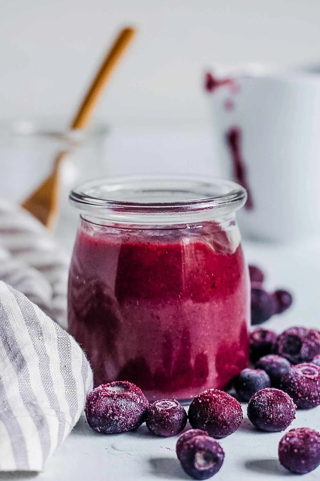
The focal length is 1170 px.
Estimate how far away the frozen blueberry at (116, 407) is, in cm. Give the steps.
Opposite edges: (84, 407), (148, 407)
Actual span ≈ 2.1 cm
Apparent span = 148 − 84 = 64 px
Distance from the camera = focal length × actual span / apparent span = 1170 × 2.1 / 64 = 38.4 cm
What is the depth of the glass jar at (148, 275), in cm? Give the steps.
Opposite edges: (156, 177), (156, 400)
Actual span ≈ 7.5 cm
Apparent span = 400 − 177 = 223 px
Distance from the camera = focal length × actual span / apparent span = 1170 × 7.5 / 223 = 39.3 cm
